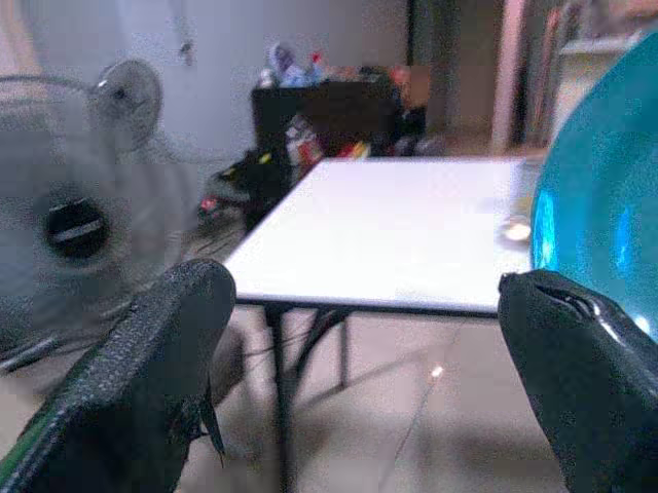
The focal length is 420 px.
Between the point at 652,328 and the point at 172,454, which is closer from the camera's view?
the point at 172,454

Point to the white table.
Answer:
(391, 231)

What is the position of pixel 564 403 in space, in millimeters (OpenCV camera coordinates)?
(42, 28, 74)

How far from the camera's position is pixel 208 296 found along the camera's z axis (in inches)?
3.33

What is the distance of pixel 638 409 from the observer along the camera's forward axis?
5.8cm

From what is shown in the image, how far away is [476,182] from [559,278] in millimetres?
795

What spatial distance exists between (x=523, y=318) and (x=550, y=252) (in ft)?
0.388

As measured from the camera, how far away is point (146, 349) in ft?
0.205

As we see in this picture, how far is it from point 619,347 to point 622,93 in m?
0.166

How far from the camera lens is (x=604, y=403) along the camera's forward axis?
0.064m

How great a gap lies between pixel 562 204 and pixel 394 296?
0.965ft

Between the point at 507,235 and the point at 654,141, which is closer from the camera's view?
the point at 654,141

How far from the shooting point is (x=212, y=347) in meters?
0.086

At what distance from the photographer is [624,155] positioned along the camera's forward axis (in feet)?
0.599

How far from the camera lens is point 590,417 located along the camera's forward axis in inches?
2.64

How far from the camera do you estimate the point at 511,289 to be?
0.309ft

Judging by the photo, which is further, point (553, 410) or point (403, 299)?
point (403, 299)

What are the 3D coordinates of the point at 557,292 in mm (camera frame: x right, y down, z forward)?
(44, 9, 80)
